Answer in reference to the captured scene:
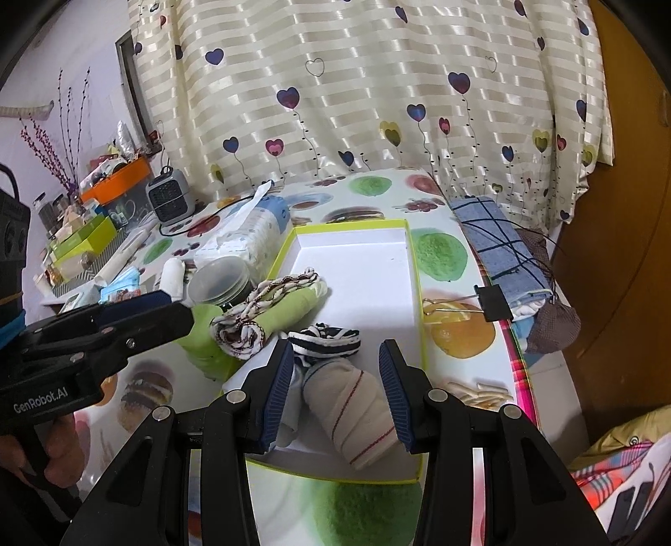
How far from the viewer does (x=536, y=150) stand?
516 millimetres

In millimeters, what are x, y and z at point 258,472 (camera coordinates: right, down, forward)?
(-58, 146, 151)

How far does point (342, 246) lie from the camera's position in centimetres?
33.7

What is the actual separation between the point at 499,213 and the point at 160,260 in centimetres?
84.1

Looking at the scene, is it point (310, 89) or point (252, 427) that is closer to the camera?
point (252, 427)

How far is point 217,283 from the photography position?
237 mm

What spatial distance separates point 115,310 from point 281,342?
4.68 inches

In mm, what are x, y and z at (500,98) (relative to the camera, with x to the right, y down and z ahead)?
(442, -487, 444)

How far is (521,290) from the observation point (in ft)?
1.46

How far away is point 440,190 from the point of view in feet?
1.43

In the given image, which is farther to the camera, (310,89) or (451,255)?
(310,89)

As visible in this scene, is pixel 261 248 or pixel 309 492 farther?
pixel 261 248

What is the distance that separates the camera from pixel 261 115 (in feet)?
1.84

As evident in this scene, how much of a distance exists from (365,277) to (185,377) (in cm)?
22.8

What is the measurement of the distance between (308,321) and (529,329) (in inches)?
22.56

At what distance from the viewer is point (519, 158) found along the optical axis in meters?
0.54

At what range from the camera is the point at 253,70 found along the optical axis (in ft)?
1.56
